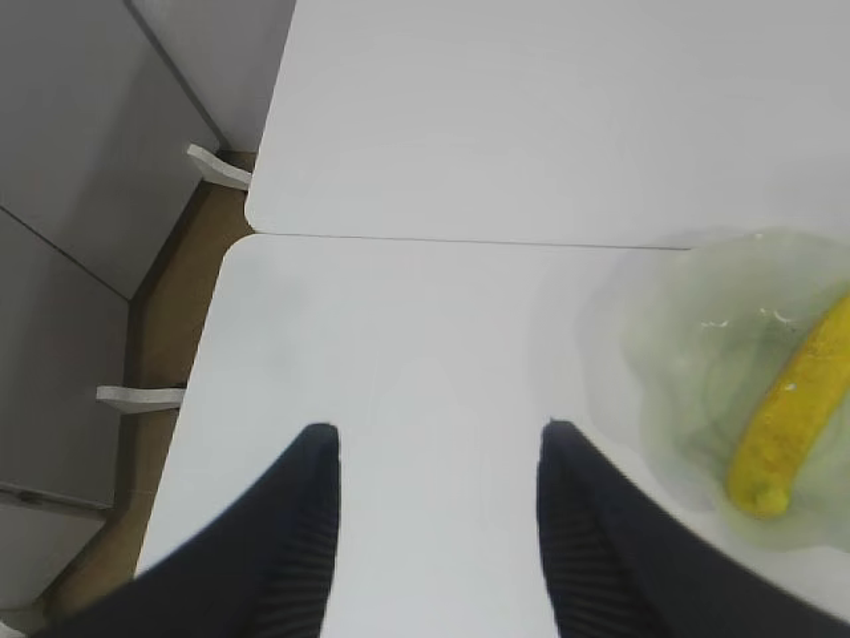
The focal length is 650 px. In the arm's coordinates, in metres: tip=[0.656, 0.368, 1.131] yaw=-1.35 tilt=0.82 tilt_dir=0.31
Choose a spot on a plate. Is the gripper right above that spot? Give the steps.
Plate: at (664, 334)
Going straight down, the gripper lands at: (480, 581)
Offset right in the picture ≈ 0.139 m
Offset up in the picture ≈ 0.164 m
Picture right, in the arm's axes = (cos(yaw), sin(yaw)) = (cos(-1.35), sin(-1.35)) = (0.219, -0.976)
Picture up, in the arm's axes = (-sin(yaw), cos(yaw)) = (0.976, 0.219)
Move = offset right × picture right + offset up × picture up = 0.139 × (0.219, -0.976) + 0.164 × (0.976, 0.219) = (0.191, -0.100) m
Target = tip + move = (0.656, 0.368) + (0.191, -0.100) = (0.847, 0.268) m
Length of the move = √(0.191² + (-0.100)²) = 0.216 m
Lined up (within 0.02 m)? 0.216 ≥ 0.02, so no
